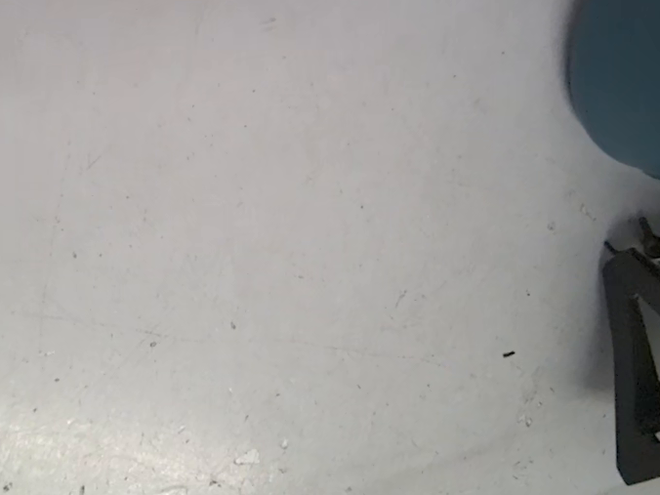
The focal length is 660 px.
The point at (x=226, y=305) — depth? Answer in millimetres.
around 219 millimetres
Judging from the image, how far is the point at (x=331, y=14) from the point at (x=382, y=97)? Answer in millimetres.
around 33 millimetres
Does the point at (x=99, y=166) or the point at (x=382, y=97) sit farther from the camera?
the point at (x=382, y=97)
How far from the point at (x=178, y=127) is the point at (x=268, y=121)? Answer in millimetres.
around 31 millimetres
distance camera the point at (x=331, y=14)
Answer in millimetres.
around 211 millimetres
